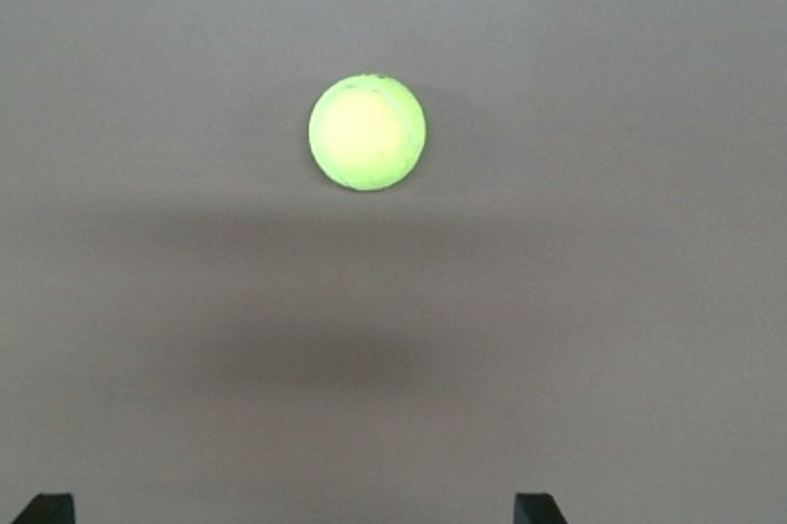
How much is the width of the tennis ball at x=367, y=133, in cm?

Measured across, the tennis ball at x=367, y=133 comes to 6.6 cm.

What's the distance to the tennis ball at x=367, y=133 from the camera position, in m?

From the lens, the tennis ball at x=367, y=133 is about 0.402 m away.

